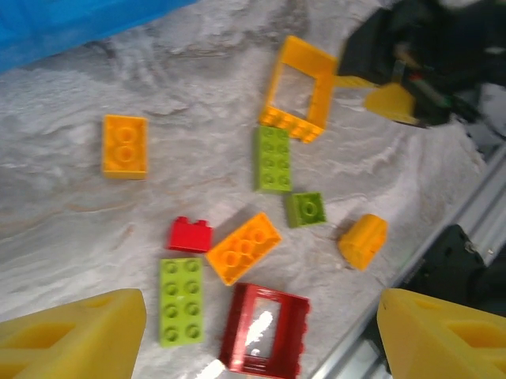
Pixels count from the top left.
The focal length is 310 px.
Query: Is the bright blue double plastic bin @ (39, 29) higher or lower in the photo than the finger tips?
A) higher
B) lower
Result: A) higher
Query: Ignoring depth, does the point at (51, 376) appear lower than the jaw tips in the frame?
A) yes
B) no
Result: A) yes
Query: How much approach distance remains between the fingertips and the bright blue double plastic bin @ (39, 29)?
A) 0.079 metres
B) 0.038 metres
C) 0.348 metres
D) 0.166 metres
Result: D) 0.166 metres
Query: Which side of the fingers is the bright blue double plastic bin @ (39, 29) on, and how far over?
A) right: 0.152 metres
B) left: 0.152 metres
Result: B) left: 0.152 metres
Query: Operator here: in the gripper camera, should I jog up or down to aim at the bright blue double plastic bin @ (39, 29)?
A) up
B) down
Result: A) up
